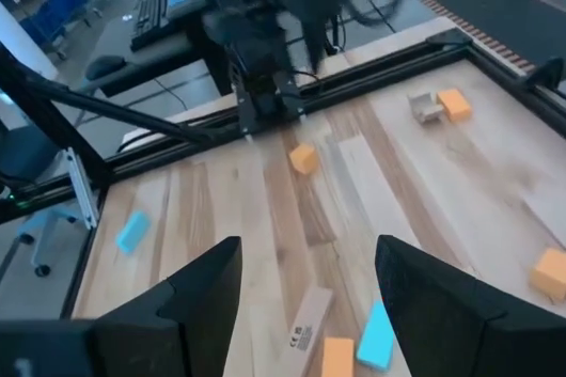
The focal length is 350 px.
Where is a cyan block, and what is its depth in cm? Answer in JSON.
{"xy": [129, 237], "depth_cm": 55.8}
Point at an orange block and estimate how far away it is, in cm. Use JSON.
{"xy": [556, 270], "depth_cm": 32.0}
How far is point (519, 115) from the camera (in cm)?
49.5
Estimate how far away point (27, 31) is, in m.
4.549
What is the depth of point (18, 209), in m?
0.742
